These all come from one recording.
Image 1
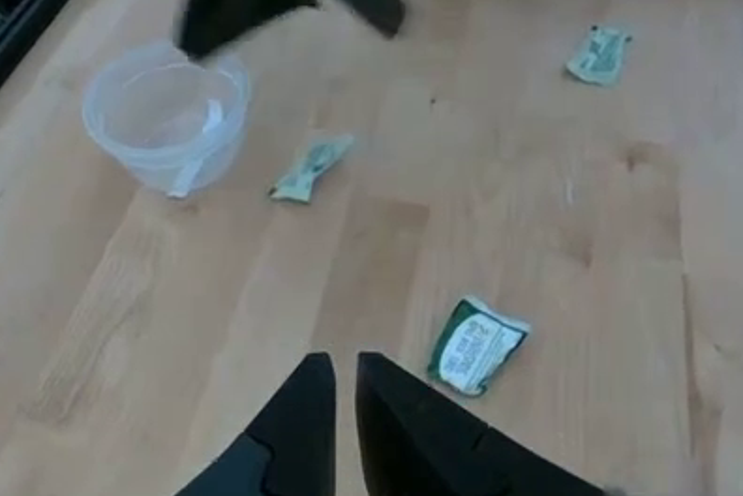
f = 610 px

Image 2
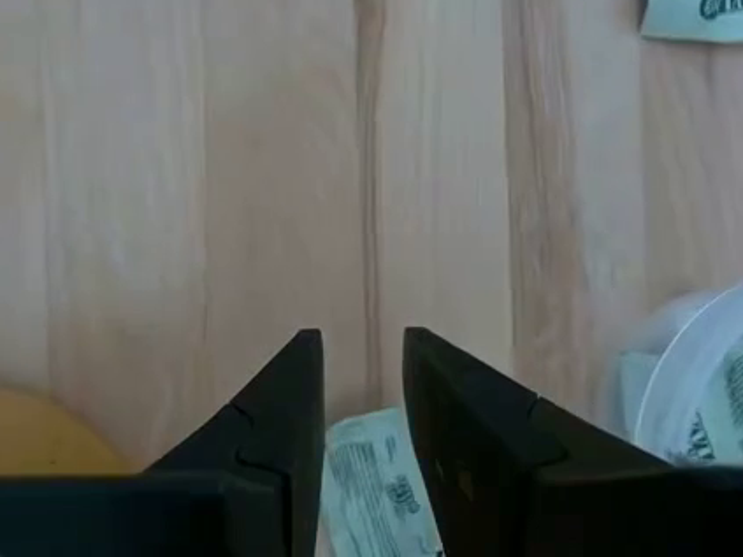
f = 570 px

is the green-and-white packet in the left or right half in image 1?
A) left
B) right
B)
